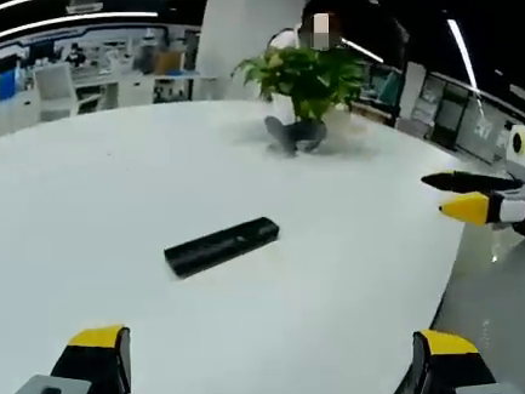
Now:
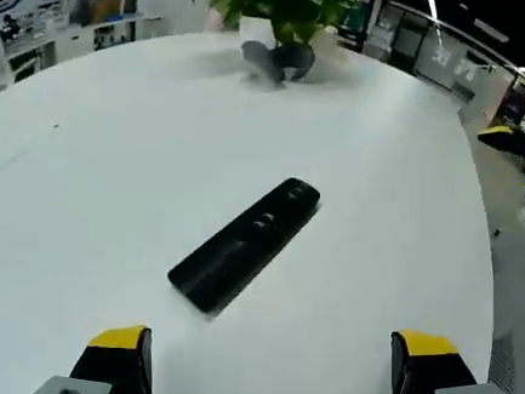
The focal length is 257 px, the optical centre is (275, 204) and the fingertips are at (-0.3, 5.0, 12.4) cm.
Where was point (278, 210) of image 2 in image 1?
[248, 236]
